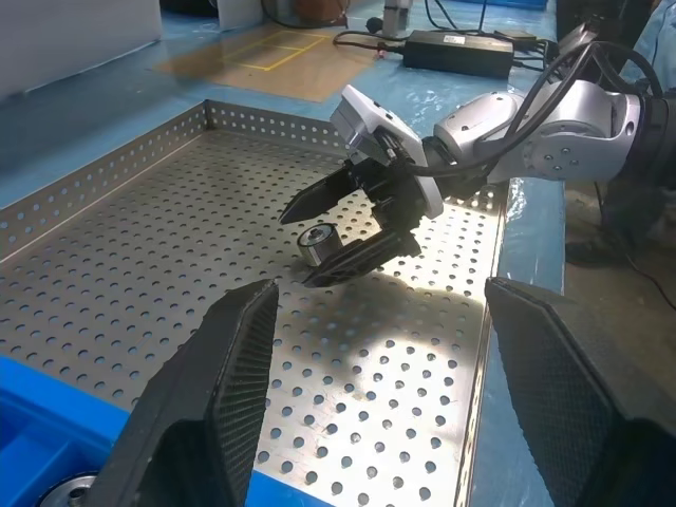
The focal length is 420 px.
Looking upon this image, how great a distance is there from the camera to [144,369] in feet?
0.890

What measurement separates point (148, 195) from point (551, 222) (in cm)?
42.0

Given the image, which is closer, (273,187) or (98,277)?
(98,277)

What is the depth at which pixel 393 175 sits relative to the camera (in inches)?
10.94

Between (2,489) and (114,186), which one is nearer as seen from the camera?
(2,489)

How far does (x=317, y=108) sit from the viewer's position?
633mm

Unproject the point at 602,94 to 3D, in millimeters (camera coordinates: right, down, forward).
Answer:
(184, -113, 284)

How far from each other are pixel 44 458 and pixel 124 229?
0.225 meters

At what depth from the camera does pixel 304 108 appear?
63.1cm

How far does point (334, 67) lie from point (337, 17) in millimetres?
398

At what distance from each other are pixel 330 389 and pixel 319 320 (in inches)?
2.28

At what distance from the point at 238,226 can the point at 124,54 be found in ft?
2.092

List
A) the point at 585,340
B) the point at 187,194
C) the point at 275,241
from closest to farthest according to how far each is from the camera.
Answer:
the point at 585,340 < the point at 275,241 < the point at 187,194

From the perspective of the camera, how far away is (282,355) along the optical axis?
283 millimetres

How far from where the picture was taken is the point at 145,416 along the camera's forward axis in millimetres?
63

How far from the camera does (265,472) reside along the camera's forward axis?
22.4cm

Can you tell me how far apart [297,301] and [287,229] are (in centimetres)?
9.6

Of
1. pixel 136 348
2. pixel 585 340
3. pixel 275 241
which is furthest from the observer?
pixel 275 241

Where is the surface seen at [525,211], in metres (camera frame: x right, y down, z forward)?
(0.197, -0.047, 0.434)

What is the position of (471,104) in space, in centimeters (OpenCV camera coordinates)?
(10.5, -11.9, 32.2)

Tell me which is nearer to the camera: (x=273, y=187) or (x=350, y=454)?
(x=350, y=454)

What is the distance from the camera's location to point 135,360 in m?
0.276

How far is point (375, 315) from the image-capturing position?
1.033 feet
